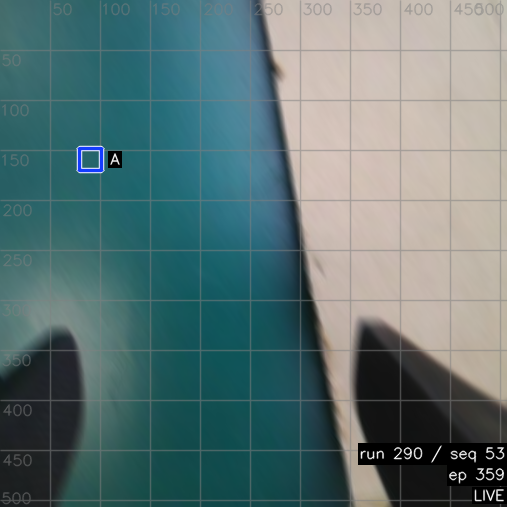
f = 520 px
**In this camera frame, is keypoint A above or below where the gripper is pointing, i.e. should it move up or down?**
up

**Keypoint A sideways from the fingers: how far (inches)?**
left: 2.3

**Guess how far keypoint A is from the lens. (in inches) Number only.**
9.8

